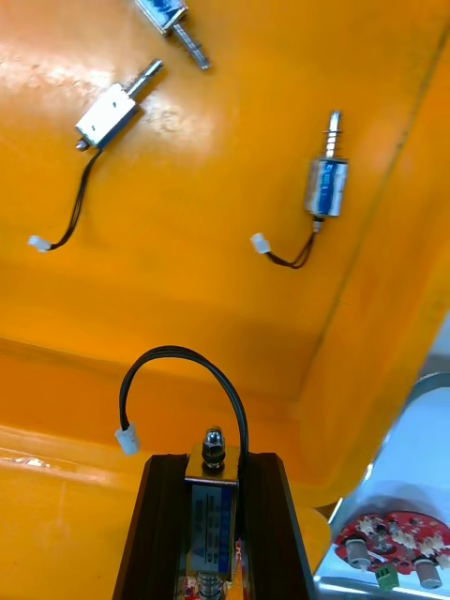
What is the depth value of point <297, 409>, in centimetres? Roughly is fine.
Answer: Roughly 25 centimetres.
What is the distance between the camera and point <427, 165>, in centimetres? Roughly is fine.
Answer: 17 centimetres.
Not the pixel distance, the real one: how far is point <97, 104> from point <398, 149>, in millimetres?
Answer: It's about 158 millimetres.
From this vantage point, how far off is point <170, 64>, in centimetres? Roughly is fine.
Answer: Roughly 18 centimetres.
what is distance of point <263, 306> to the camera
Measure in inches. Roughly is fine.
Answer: 9 inches or so.
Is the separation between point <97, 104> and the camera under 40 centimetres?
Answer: Yes
